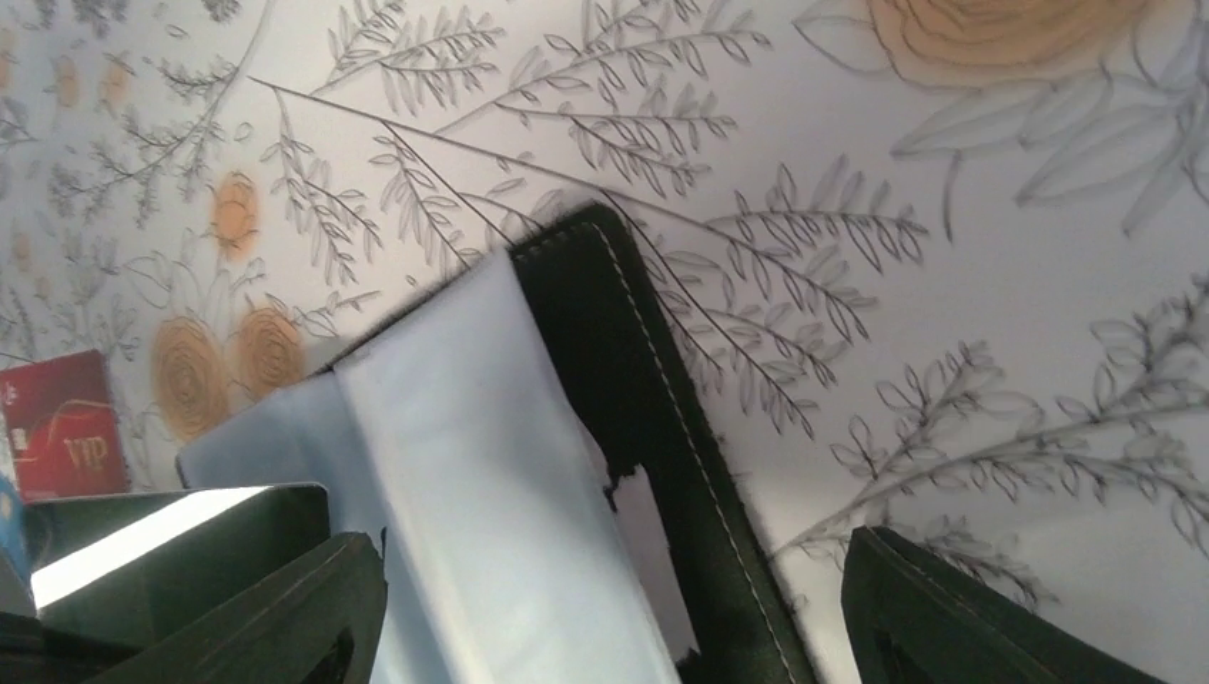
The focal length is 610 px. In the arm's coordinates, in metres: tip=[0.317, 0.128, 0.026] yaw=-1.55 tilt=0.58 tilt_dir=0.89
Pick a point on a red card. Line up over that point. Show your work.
Red card: pixel (60, 419)
Where the gripper would land: (663, 527)
Error right in the picture: about -0.235 m
Error up in the picture: about 0.001 m
Picture right, in the arm's axes = (cos(yaw), sin(yaw)) = (cos(-1.55), sin(-1.55)) = (0.021, -1.000)
Picture up, in the arm's axes = (-sin(yaw), cos(yaw)) = (1.000, 0.021)
Move = error right * picture right + error up * picture up = -0.235 * (0.021, -1.000) + 0.001 * (1.000, 0.021) = (-0.004, 0.235) m
Target = tip + move = (0.317, 0.128) + (-0.004, 0.235) = (0.313, 0.363) m
Distance to move = sqrt((-0.004)^2 + 0.235^2) = 0.235 m
Lined up before the move (within 0.02 m)? 0.235 >= 0.02, so no
